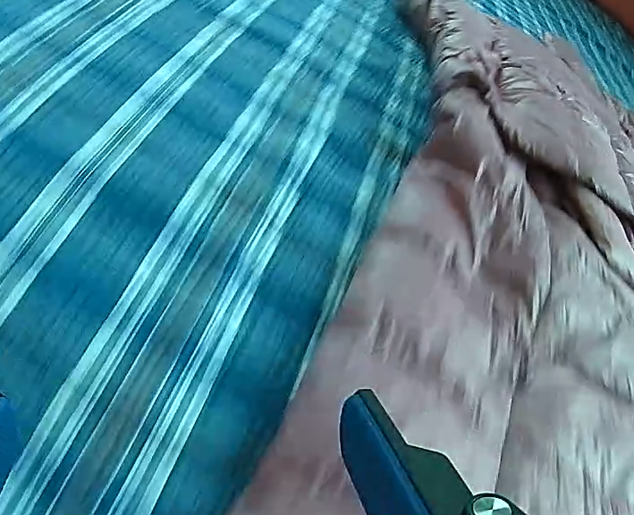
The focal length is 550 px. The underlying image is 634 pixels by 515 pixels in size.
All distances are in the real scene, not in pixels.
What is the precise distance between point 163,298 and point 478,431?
0.111 m

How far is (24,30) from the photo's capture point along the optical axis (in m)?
0.207

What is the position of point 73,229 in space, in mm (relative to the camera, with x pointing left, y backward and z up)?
(77, -166, 9)

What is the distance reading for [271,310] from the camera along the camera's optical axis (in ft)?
0.609

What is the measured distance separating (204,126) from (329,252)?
73mm

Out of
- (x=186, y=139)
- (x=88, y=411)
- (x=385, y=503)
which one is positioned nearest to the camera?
(x=385, y=503)

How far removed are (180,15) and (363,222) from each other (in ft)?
0.475

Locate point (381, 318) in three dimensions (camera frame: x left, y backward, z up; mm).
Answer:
(-21, -181, -20)

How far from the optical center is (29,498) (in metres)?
0.117

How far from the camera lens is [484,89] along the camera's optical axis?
0.295 m

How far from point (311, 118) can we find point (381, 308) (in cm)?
11.3

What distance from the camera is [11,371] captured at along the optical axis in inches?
5.18

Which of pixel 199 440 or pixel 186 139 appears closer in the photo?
pixel 199 440

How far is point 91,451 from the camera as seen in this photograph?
13.2 cm

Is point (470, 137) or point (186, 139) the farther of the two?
point (470, 137)

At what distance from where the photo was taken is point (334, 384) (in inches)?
6.27

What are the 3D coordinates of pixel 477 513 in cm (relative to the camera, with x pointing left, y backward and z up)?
(-2.7, -7.9, -3.9)

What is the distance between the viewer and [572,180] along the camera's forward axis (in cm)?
27.9

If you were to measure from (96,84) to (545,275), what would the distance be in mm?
205

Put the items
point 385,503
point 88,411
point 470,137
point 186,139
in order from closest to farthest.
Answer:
point 385,503 < point 88,411 < point 186,139 < point 470,137

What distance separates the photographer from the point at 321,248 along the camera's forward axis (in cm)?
21.3

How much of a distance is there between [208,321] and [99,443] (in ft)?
0.174
